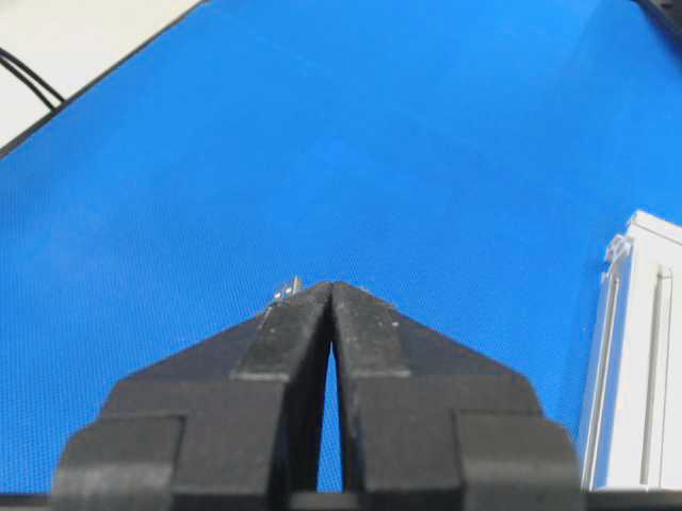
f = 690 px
Question: Determine the distance from pixel x=401, y=458 to pixel x=257, y=221. Use millimetres.
Answer: 238

Question: How far from the camera would you say pixel x=227, y=475 is (millimetres)?
Answer: 80

Question: Need to know the nearer one: pixel x=257, y=221 or pixel x=189, y=25.
Answer: pixel x=257, y=221

Question: What depth does the camera see pixel x=661, y=170 at (millimetres)?
Answer: 400

Question: Distance from pixel x=189, y=25 to pixel x=661, y=170 (millimetres)?
Answer: 288

Question: distance from camera to pixel x=566, y=196 (millimetres)?
Answer: 362

Question: What's the camera's distance to pixel x=401, y=458 (millimetres)?
Answer: 77

